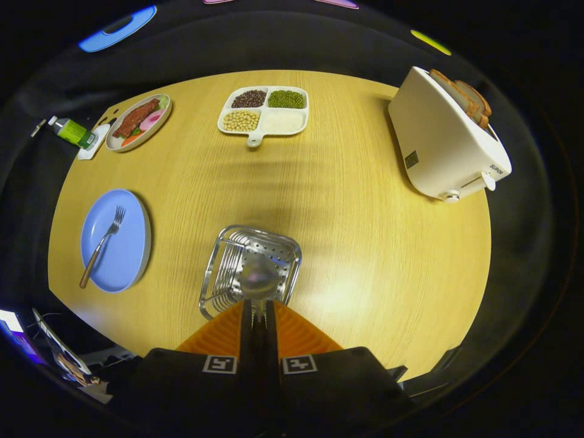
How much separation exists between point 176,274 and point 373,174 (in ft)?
1.156

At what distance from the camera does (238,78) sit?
0.372 metres

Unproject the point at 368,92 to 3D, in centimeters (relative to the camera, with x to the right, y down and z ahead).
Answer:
(19.6, -33.9, 35.3)

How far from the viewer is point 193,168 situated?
0.976 feet

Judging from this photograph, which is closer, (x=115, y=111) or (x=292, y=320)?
(x=292, y=320)

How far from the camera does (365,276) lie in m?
0.251

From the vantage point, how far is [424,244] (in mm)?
262

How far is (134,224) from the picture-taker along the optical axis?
0.264m

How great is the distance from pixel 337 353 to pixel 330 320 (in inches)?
7.69

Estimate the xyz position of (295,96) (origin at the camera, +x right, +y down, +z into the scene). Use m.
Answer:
(0.018, -0.276, 0.323)

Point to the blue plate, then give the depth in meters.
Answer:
(126, 255), 0.251 meters

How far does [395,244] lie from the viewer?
263 millimetres

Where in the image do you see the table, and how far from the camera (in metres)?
(354, 201), 0.280 metres

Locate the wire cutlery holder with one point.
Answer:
(280, 245)

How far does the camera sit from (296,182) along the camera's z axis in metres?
0.287

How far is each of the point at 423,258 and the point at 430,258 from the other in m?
0.016

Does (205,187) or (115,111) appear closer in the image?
(205,187)

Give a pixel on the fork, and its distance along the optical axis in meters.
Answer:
(101, 244), 0.245 meters

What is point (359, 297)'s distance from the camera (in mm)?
244

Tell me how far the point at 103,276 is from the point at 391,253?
50.2 centimetres
